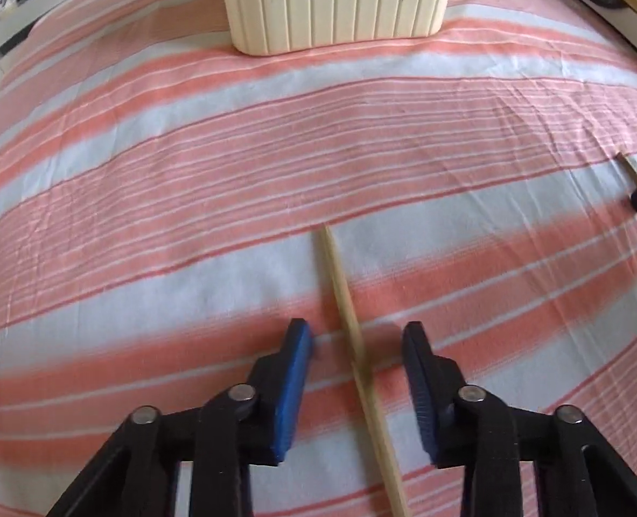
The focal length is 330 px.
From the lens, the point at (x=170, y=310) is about 5.2 inches away.
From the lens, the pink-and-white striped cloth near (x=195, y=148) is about 6.3 inches away.
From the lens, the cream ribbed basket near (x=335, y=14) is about 6.8 inches away.
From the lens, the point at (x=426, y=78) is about 7.1 inches away.
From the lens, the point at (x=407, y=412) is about 4.5 inches away.
